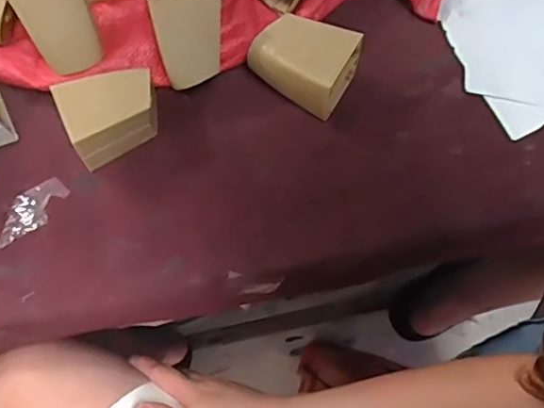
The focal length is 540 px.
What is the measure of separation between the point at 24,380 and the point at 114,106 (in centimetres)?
23.5

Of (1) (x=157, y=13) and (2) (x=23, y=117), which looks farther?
(2) (x=23, y=117)

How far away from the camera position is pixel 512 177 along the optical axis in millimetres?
449

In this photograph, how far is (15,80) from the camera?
16.99 inches

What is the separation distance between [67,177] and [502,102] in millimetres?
363

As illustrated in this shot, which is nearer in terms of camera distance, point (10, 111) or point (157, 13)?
point (157, 13)

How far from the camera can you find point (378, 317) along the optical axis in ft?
3.427

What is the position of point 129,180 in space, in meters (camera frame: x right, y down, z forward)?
(-0.116, -0.019, 0.435)

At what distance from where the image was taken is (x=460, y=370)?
0.384 metres

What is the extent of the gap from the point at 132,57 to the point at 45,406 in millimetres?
292

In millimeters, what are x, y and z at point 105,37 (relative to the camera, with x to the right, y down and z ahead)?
(-147, -147, 467)

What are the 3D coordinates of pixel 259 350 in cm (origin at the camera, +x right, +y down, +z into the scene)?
(-2.5, 28.4, 105.3)

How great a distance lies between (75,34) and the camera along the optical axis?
0.409 m

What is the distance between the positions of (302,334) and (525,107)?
693 millimetres

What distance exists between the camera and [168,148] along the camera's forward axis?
0.442m

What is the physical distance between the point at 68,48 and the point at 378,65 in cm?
25.4

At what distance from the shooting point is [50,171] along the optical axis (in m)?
0.438

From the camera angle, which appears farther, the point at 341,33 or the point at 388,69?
the point at 388,69

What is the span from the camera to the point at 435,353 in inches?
43.56

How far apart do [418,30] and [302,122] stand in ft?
0.425

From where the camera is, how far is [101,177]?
43.4 centimetres
